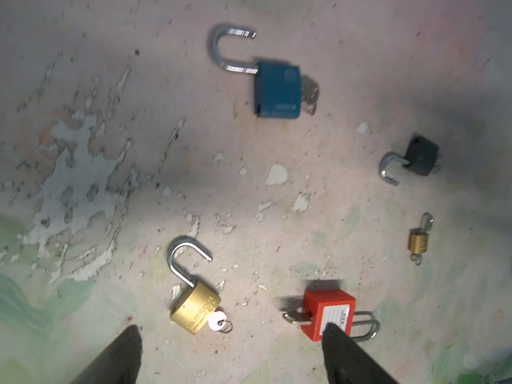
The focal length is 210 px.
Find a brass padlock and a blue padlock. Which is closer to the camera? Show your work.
Brass padlock: at (418, 244), depth ≈ 24.2 cm
Blue padlock: at (277, 76), depth ≈ 16.4 cm
Compare the depths: 16.4 < 24.2
Closer to the camera: blue padlock
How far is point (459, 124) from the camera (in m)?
0.246
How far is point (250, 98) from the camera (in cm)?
17.5
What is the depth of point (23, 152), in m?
0.138
